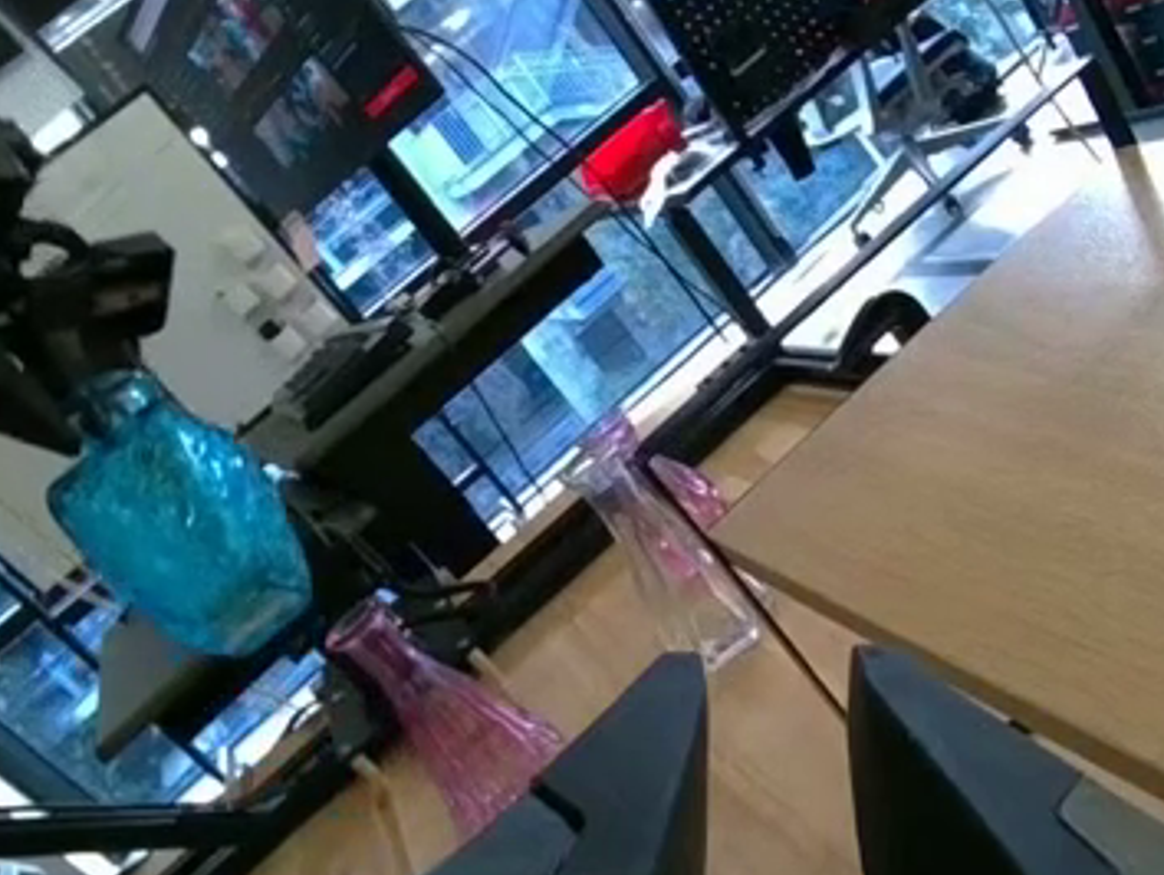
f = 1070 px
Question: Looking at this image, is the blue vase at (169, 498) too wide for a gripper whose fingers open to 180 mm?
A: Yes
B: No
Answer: B

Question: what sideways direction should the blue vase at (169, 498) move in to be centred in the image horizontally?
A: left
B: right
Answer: B

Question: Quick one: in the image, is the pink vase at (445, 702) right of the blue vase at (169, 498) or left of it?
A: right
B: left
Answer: A

